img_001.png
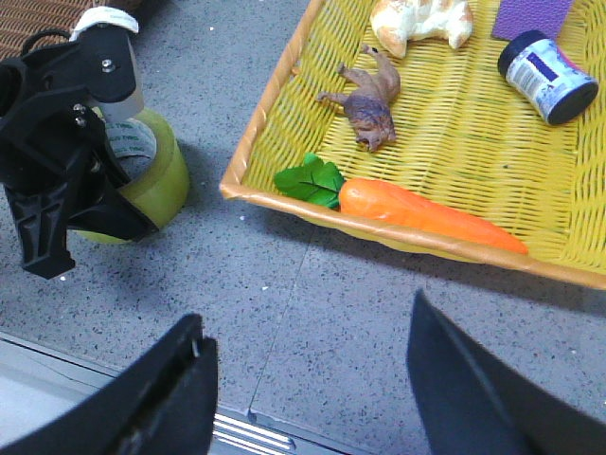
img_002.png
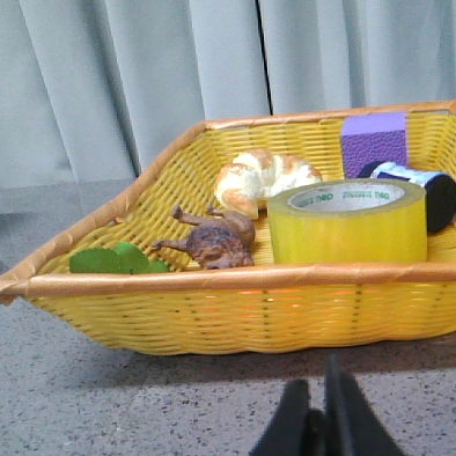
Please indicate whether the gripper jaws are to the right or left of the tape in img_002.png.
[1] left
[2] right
[1]
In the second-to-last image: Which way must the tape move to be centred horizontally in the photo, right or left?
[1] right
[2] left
[1]
